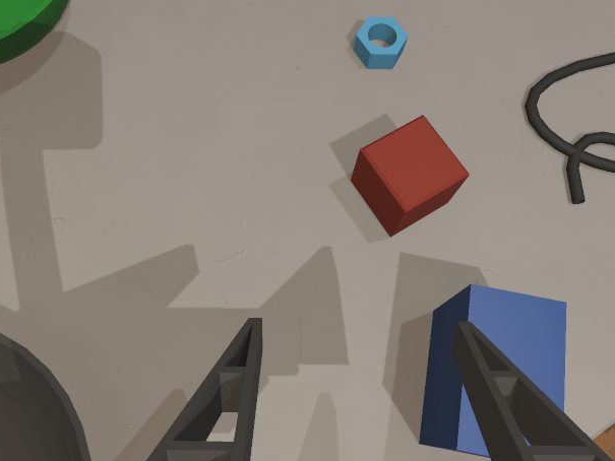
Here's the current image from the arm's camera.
Compute the depth of the surface at (250,97) in camera coordinates.
a) 0.155 m b) 0.578 m c) 0.300 m
-> c) 0.300 m
From the camera's point of view, is the nut at (383,34) or the surface at (401,358) farther away?
a) the surface at (401,358) b) the nut at (383,34)
-> b) the nut at (383,34)
From this vantage point, how far off is the block at (407,175)?
a) 0.246 m b) 0.056 m c) 0.118 m
-> a) 0.246 m
